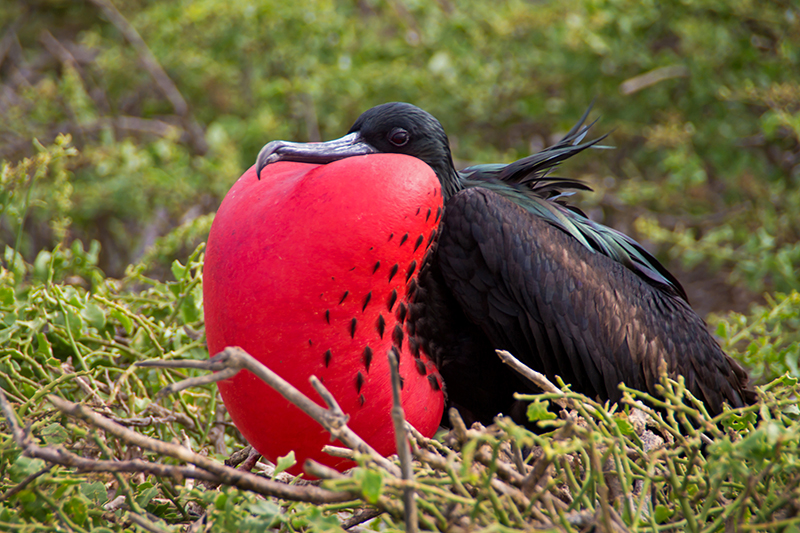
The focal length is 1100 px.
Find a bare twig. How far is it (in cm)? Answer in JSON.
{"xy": [201, 459], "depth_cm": 75.2}
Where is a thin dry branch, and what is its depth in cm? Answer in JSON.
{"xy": [284, 388], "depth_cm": 75.0}
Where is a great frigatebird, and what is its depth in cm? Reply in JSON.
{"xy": [532, 279], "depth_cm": 105.8}
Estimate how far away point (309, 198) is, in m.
0.956
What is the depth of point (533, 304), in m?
1.063
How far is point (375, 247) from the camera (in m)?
0.951
